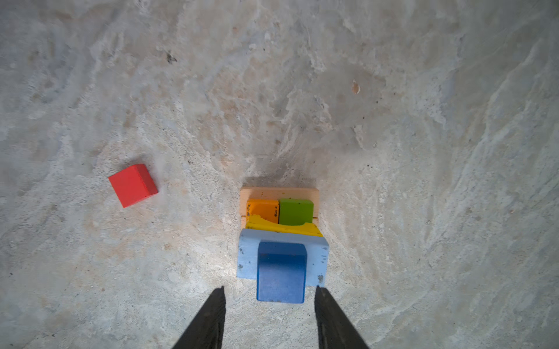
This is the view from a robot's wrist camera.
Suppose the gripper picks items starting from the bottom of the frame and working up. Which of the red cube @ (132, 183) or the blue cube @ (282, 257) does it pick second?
the red cube
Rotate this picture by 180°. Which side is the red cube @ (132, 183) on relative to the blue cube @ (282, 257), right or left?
right
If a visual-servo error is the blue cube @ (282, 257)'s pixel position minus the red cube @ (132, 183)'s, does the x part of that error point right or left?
right
